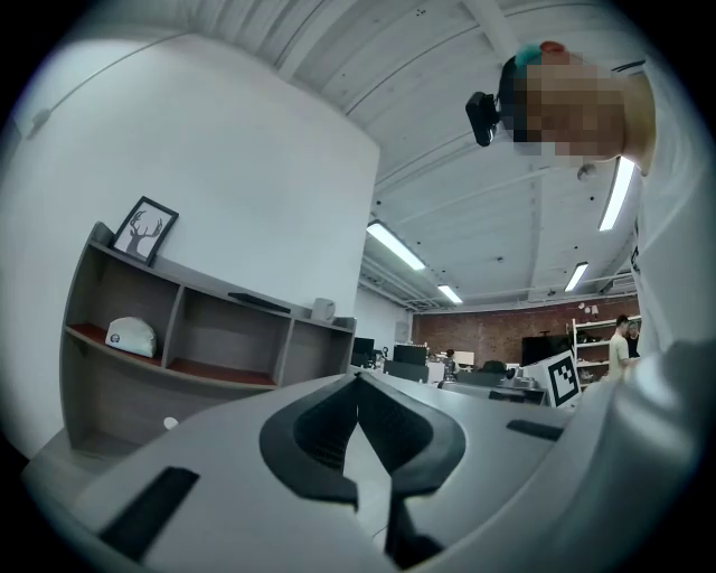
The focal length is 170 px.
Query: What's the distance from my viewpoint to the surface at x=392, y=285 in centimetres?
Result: About 401.0 cm from the camera.
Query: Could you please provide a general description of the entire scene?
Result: The photograph shows a wide-angle view of an indoor workspace with white walls, a white ceiling and a brick wall in the distance. A grey shelf unit stands on the left, while a person wearing a head-mounted device leans in from the right. Desks with monitors and other people can be seen in the background.
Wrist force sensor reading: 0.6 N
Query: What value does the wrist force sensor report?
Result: 0.6 N
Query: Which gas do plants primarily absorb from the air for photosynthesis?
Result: Plants primarily absorb carbon dioxide from the air for photosynthesis.
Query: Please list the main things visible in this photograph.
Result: Shelf unit, framed picture, mug, white cap-like item, monitors, ceiling lights, people
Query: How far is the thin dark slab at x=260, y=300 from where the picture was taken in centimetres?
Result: 41.6 cm or so.
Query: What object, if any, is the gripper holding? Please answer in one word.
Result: Nothing
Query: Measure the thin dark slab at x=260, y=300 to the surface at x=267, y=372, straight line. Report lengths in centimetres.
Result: Just about 28.8 cm.
